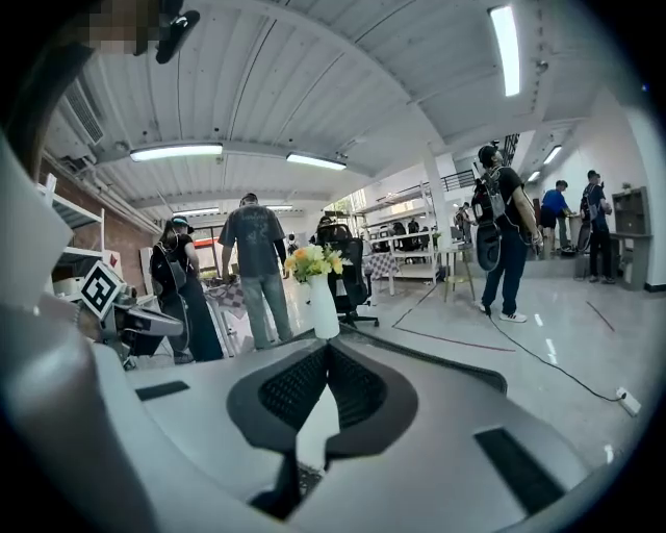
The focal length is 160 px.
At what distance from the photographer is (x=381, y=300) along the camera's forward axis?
2523 mm

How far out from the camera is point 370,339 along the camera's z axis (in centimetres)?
48.1

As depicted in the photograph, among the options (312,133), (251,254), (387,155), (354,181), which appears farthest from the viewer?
(354,181)

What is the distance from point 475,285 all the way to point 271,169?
4462 millimetres

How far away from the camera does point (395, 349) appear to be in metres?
0.405

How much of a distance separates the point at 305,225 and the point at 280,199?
1534mm

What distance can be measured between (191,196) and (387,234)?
15.632ft

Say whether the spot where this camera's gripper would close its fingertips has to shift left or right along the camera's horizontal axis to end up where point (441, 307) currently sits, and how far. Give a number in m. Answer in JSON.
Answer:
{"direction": "right", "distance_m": 1.497}

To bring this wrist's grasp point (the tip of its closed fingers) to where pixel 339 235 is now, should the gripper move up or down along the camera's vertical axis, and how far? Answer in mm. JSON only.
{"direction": "up", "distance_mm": 288}

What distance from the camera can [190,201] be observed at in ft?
9.355

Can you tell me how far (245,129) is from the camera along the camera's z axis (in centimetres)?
164.9

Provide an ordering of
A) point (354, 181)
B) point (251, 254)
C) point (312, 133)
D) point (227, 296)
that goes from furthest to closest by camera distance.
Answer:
point (354, 181)
point (312, 133)
point (227, 296)
point (251, 254)

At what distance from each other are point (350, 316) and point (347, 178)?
11.979 feet

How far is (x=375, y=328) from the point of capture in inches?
66.54

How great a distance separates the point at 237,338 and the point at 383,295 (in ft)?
8.137

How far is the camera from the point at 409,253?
311.1cm

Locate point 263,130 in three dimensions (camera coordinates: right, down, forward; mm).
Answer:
(-976, -1920, 1780)

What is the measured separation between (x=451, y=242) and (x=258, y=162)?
408.1 centimetres

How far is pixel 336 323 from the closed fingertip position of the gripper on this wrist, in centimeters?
47.4

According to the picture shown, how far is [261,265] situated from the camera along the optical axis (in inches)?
50.62

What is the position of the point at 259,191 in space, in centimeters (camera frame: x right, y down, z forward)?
(-190.5, -190.9, 378.0)

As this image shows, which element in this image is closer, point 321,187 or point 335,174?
point 335,174

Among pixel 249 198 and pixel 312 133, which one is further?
pixel 312 133

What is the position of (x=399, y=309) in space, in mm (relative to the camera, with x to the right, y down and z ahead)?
(963, 671, 2054)

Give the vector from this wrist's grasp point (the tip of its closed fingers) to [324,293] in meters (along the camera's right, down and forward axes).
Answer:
(-0.016, 0.052, 0.420)

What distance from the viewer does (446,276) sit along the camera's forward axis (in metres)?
2.022

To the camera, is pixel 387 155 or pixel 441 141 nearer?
pixel 441 141
